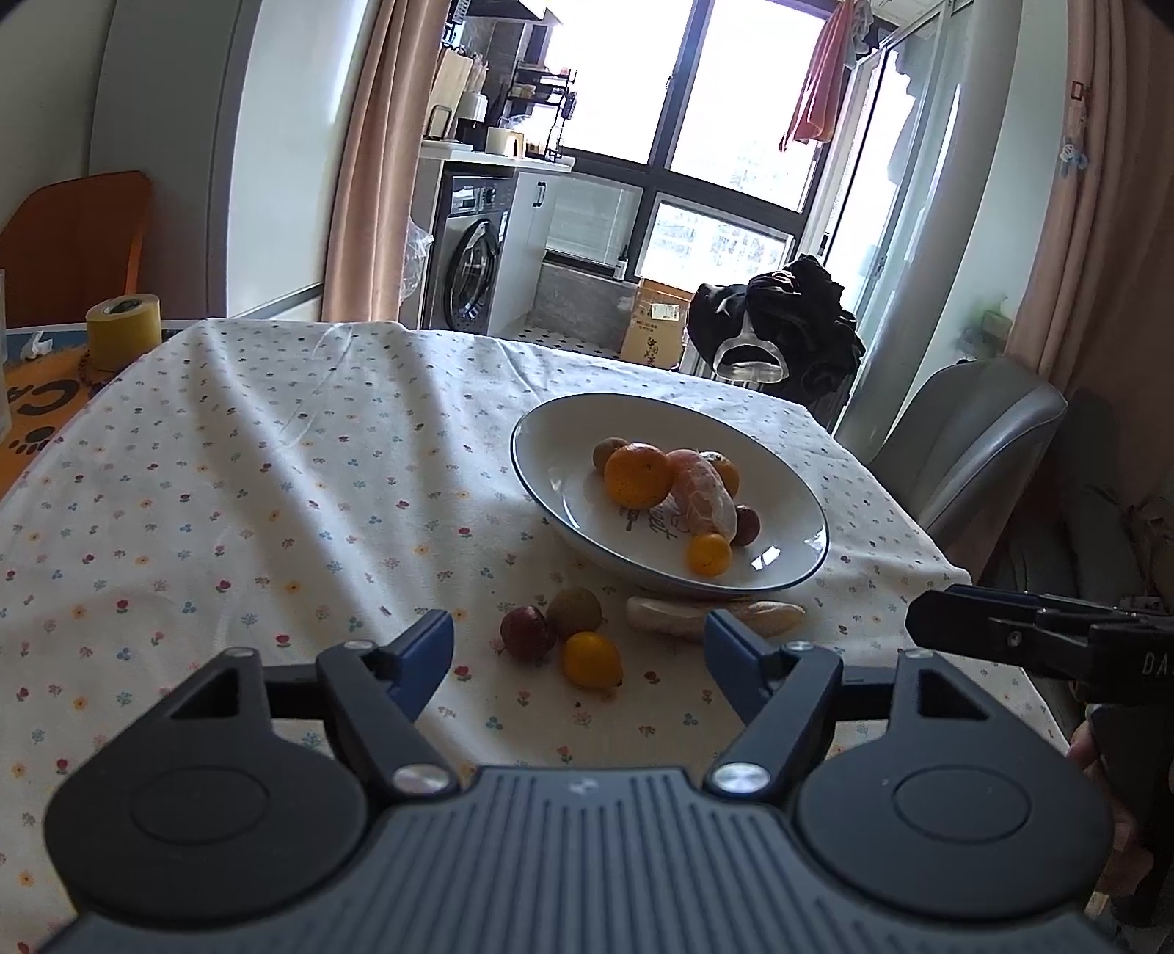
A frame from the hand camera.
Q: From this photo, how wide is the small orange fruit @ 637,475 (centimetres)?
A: Around 4.3cm
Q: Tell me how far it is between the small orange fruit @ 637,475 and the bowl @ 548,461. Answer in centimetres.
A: Around 5.8cm
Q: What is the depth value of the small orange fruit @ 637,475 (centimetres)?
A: Around 33.5cm
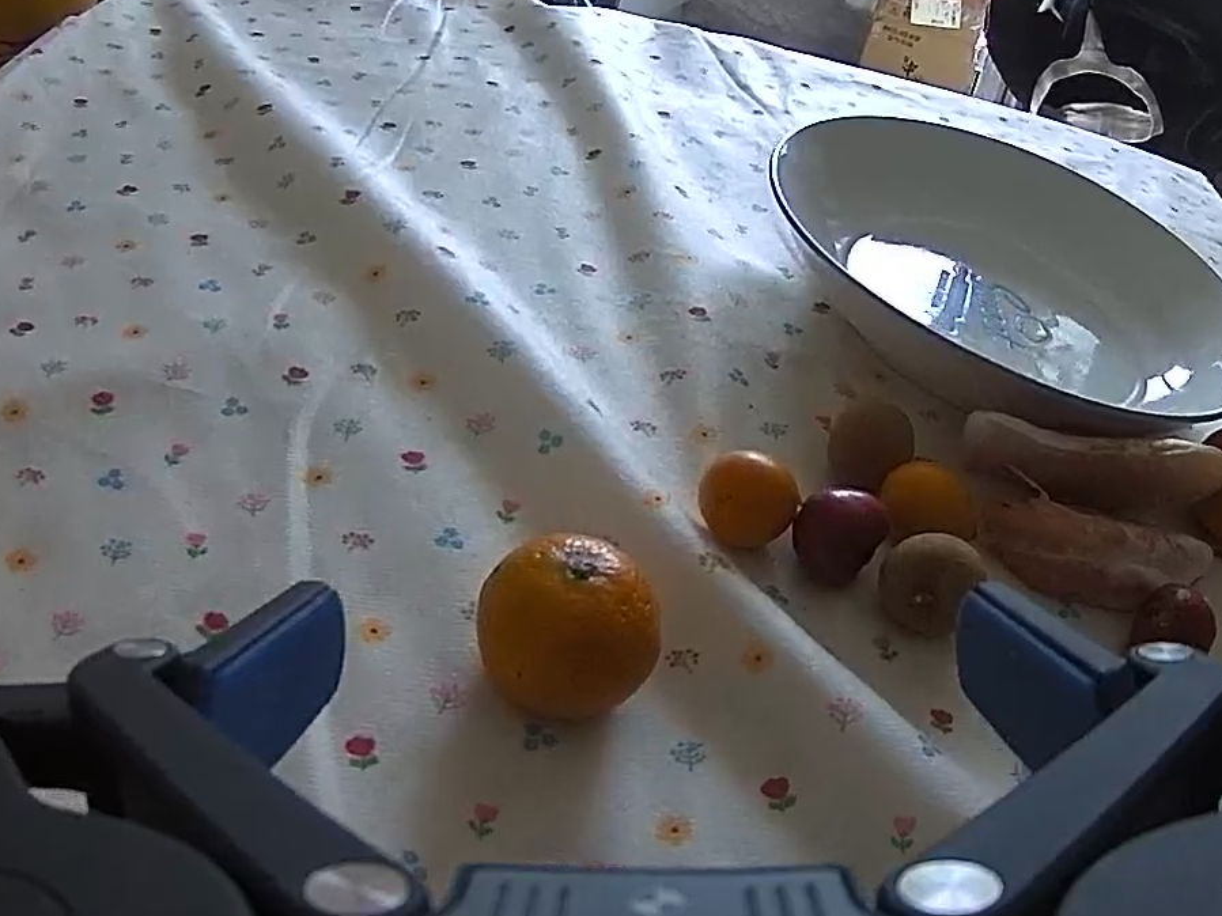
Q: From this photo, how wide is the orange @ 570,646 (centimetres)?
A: Around 3.8cm
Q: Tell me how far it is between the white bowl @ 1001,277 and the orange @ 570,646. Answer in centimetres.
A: Around 28.8cm
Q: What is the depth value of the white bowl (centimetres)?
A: Around 41.5cm
